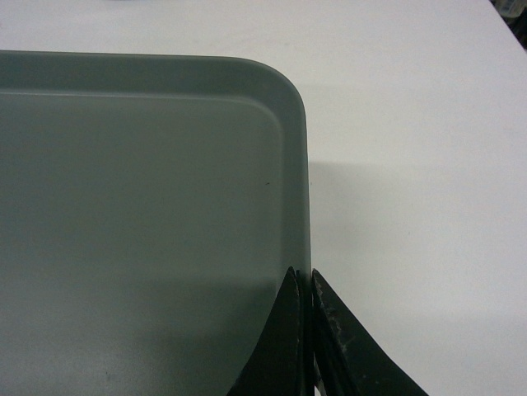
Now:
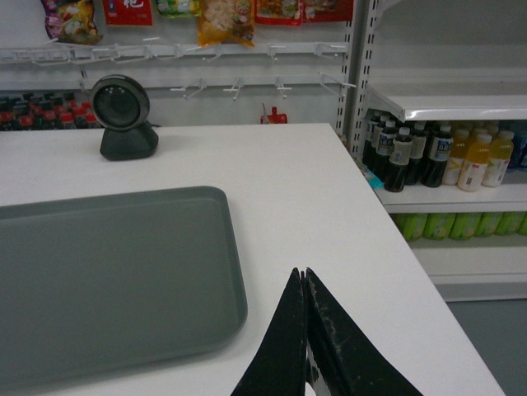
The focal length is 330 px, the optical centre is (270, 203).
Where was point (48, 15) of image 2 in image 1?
out of view
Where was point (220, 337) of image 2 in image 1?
hidden
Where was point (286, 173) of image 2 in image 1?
[388, 34]
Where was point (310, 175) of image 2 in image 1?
[426, 39]
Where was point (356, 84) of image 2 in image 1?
out of view
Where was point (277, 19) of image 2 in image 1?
out of view
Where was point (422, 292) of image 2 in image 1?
out of view
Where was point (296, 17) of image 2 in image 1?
out of view
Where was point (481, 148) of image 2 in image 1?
out of view
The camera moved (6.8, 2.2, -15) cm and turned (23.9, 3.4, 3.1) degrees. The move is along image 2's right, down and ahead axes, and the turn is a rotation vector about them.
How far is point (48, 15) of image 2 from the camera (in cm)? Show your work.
In image 1: out of view, so can't triangulate
Estimated depth ≈ 99.2 cm
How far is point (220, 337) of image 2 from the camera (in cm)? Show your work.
In image 1: hidden, so can't triangulate
Estimated depth ≈ 27.2 cm
